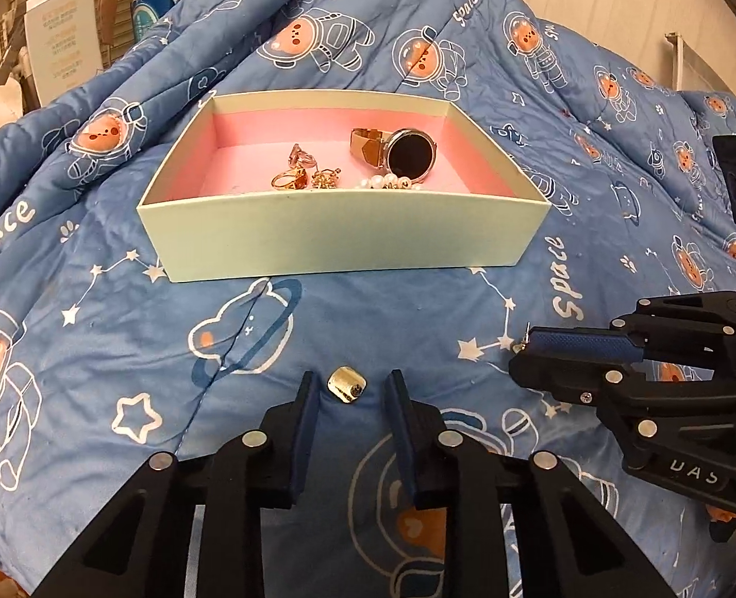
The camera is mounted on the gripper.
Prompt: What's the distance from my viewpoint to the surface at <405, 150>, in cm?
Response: roughly 19.4 cm

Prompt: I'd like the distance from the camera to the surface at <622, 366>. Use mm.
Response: roughly 87 mm

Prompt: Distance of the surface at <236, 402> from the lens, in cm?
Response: roughly 10.9 cm

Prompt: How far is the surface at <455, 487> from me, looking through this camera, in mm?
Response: roughly 62 mm

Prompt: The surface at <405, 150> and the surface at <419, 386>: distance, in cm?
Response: roughly 15.2 cm

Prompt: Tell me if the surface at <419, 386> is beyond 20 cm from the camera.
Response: no

